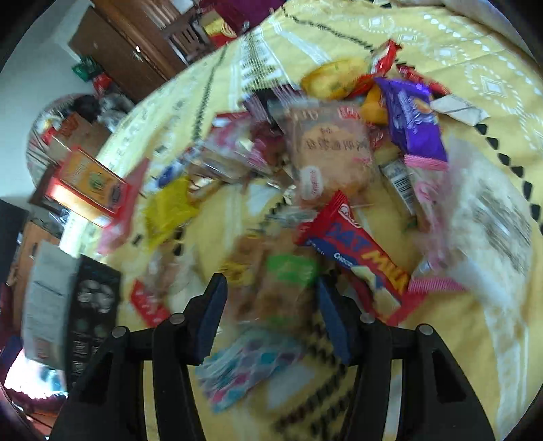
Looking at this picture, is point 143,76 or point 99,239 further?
point 143,76

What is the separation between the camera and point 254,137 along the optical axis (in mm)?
168

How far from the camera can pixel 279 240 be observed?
0.131 metres

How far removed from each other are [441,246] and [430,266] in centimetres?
1.3

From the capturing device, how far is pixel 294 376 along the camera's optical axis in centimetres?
9.7

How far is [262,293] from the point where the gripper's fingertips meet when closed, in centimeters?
1.1

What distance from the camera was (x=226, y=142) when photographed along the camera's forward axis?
17.7cm

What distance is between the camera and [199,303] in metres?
0.090

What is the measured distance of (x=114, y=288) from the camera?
8.06 inches

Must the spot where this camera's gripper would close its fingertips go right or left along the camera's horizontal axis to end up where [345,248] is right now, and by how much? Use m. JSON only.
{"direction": "right", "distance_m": 0.038}

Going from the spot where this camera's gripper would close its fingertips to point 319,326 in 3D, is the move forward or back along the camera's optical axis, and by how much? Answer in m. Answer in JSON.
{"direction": "back", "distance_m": 0.021}

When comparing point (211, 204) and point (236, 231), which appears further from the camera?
point (211, 204)

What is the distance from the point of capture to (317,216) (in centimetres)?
11.2

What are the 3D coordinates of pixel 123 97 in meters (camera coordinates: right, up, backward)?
(-1.793, 1.560, -1.676)

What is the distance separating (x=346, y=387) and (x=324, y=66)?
0.798 feet

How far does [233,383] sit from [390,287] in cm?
11.2

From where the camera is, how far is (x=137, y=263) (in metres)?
0.224

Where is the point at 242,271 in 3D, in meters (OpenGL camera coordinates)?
(-0.019, -0.031, -0.136)

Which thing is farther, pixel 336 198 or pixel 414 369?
pixel 336 198

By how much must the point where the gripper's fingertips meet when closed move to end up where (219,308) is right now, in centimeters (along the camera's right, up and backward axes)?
(-2.8, -0.7, 2.8)

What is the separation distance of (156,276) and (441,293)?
0.776 ft

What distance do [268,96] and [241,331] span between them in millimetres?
189

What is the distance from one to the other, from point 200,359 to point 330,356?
0.072m

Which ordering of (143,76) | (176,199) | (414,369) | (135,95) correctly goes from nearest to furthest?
1. (414,369)
2. (176,199)
3. (143,76)
4. (135,95)

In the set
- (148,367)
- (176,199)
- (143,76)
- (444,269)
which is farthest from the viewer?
(143,76)

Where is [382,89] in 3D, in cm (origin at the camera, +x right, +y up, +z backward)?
(8.5, 10.4, -11.6)

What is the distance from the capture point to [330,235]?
0.108m
